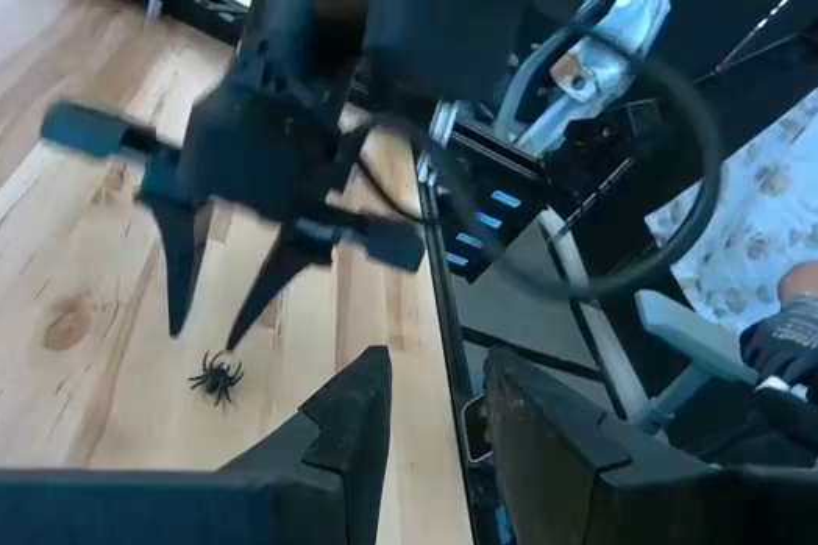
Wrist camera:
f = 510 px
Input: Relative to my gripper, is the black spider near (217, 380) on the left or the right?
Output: Left, judging by the image.
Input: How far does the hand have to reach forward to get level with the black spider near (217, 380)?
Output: The black spider near (217, 380) is 160 millimetres ahead.
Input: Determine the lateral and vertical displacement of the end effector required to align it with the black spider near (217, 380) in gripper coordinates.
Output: It's 115 millimetres left and 97 millimetres down.
